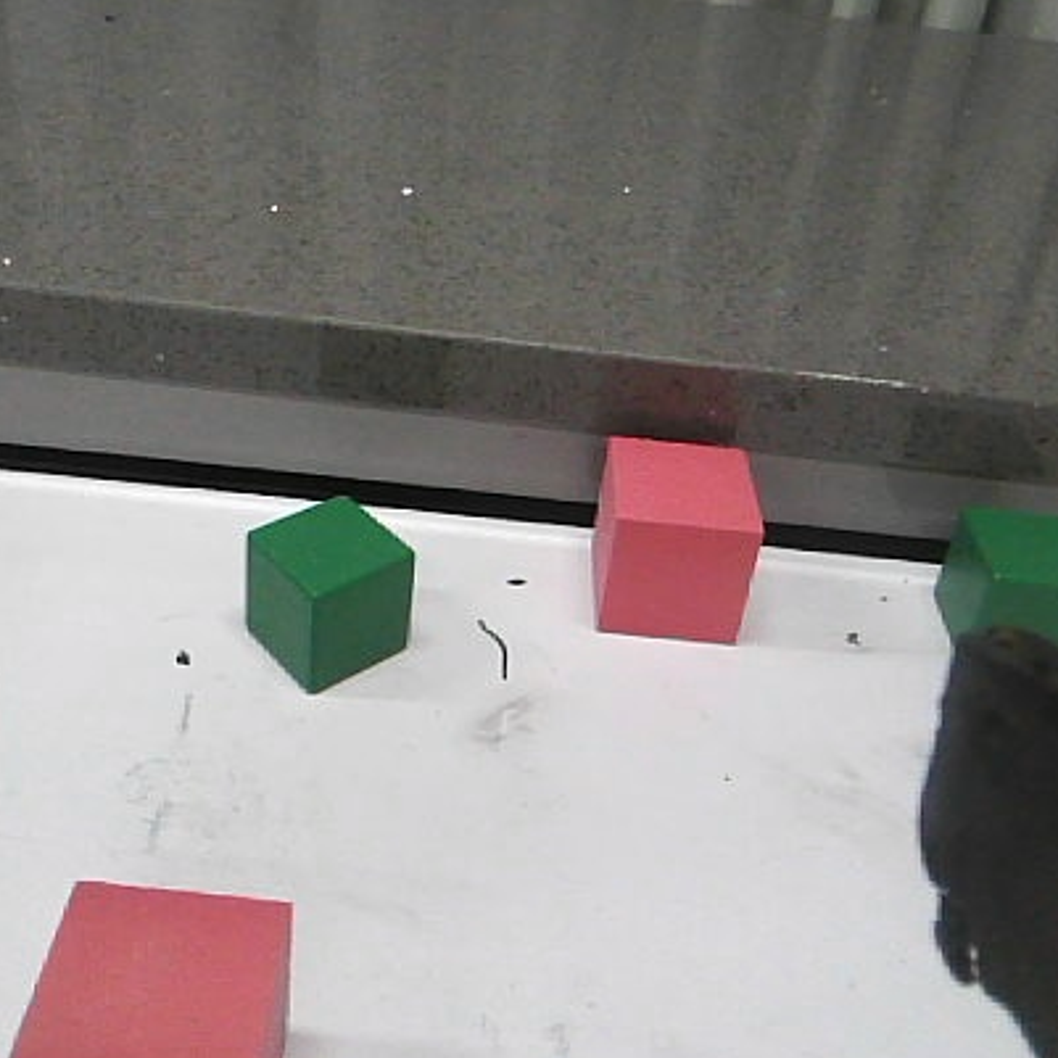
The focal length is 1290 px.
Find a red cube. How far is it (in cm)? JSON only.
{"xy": [676, 547], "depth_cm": 51.3}
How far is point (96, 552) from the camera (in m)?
0.552
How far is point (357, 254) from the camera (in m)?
0.606
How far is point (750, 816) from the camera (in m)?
0.465
